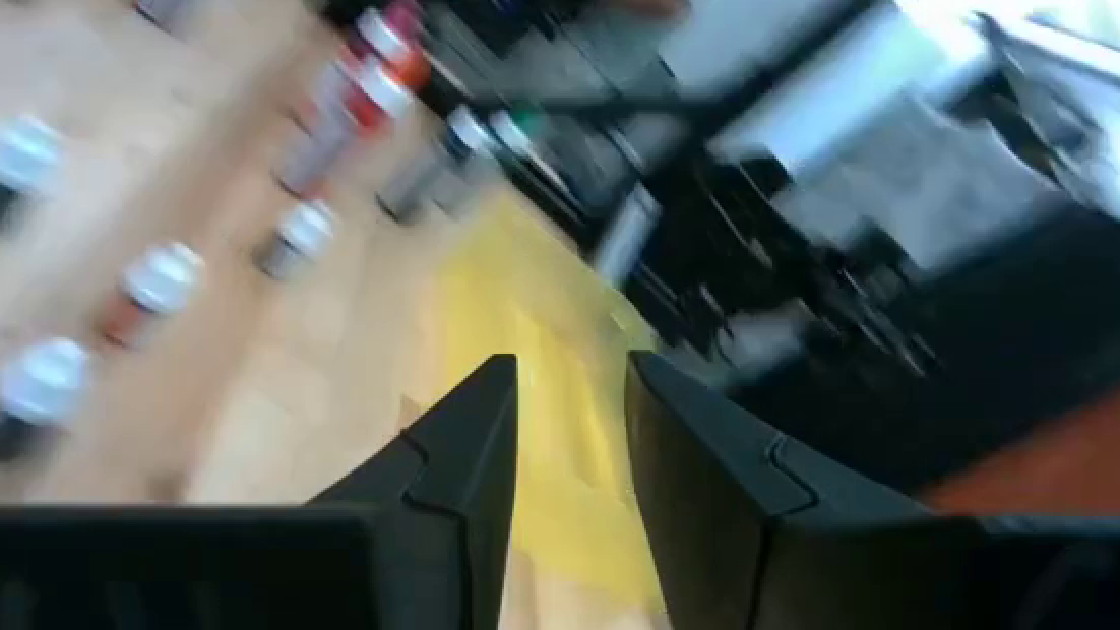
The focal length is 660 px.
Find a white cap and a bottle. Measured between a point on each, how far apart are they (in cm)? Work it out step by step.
White cap: pixel (45, 376), depth ~ 17.8 cm
Bottle: pixel (161, 277), depth ~ 23.5 cm
Difference across the image ~ 2.7 cm
Depth difference = 23.5 - 17.8 = 5.7 cm
Distance = sqrt(difference across the image**2 + depth difference**2) = sqrt(2.7**2 + 5.7**2) = 6.3 cm
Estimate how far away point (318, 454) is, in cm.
28.3
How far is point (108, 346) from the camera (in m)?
0.238
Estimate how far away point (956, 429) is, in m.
0.589
